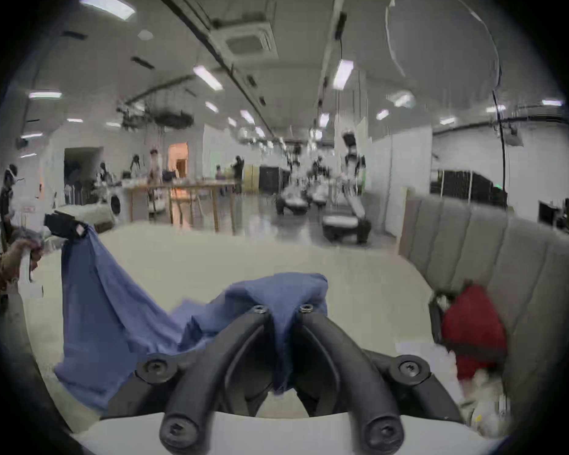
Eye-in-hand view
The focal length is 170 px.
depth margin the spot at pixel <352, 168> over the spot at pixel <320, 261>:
1.30 m
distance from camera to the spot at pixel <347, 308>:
0.45 m
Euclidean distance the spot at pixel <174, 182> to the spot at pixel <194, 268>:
1.85 m
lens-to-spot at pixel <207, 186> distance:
1.73 m
